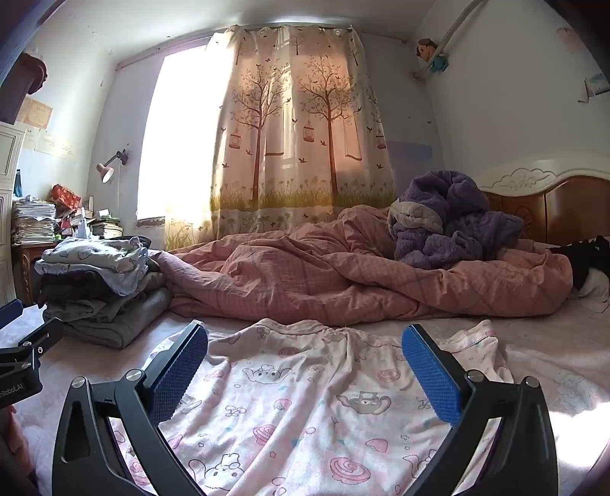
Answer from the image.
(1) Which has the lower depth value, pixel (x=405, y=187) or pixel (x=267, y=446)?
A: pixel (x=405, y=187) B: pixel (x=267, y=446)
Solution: B
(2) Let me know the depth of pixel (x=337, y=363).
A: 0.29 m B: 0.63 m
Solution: A
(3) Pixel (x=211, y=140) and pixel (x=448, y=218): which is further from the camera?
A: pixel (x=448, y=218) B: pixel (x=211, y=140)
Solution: B
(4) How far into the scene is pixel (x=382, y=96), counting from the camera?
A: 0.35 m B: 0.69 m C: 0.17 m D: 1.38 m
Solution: D
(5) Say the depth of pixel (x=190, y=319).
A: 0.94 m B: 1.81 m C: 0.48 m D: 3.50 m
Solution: C
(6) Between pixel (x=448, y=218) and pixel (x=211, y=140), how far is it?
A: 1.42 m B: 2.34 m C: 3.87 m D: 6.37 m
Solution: A
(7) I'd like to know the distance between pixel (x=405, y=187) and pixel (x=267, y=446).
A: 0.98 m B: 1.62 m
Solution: B
